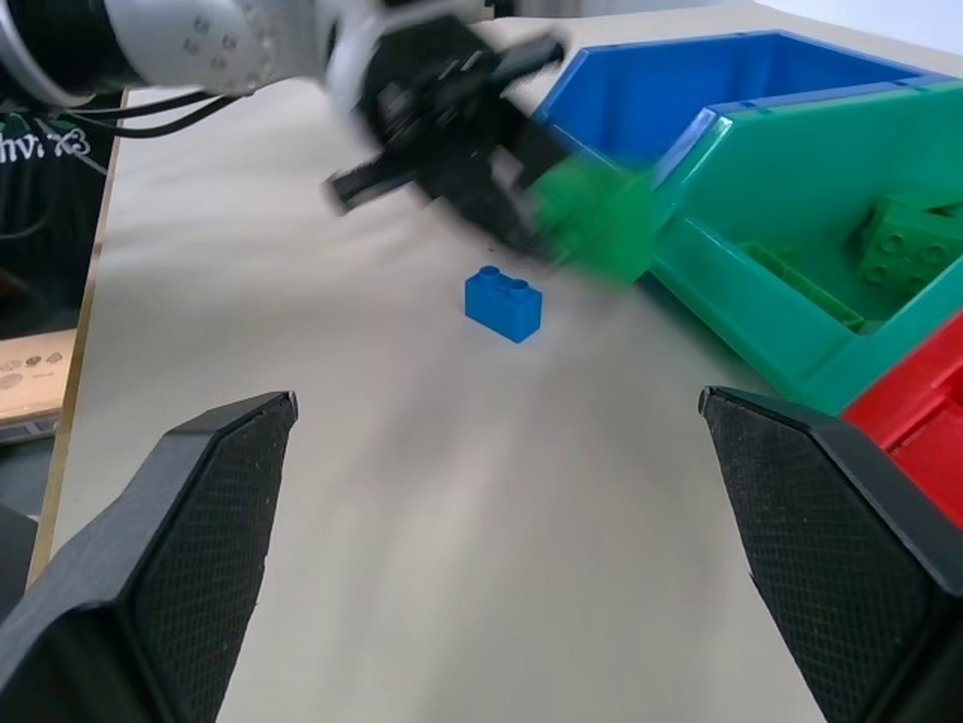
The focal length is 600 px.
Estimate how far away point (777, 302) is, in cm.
19.8
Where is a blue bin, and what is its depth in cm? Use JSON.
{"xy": [634, 104], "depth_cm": 34.0}
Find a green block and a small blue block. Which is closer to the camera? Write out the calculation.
Green block: at (593, 211), depth ≈ 19.6 cm
Small blue block: at (503, 305), depth ≈ 24.1 cm
Compare the depths: 19.6 < 24.1
Closer: green block
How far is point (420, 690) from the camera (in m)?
0.15
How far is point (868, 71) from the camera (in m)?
0.30
